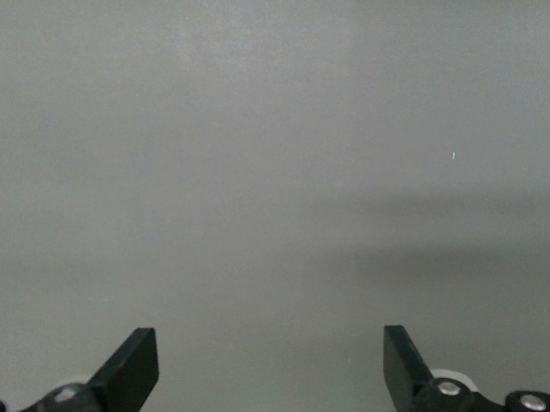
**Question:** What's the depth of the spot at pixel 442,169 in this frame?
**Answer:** 0.497 meters.

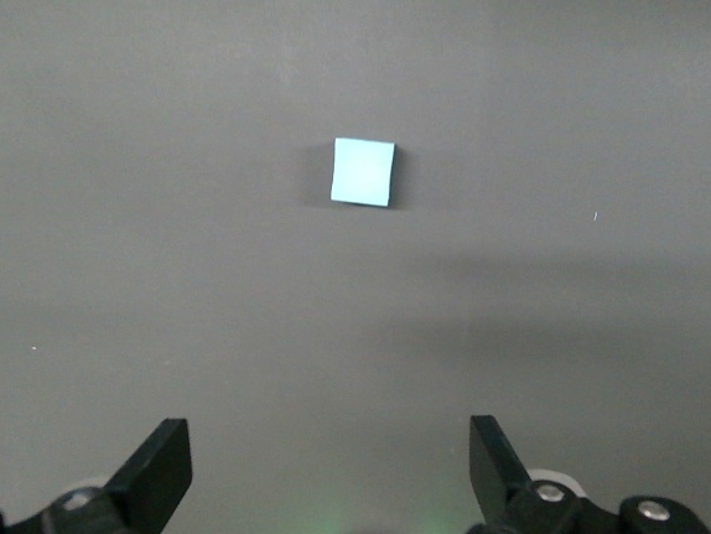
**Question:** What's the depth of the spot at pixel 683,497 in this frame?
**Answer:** 0.602 meters.

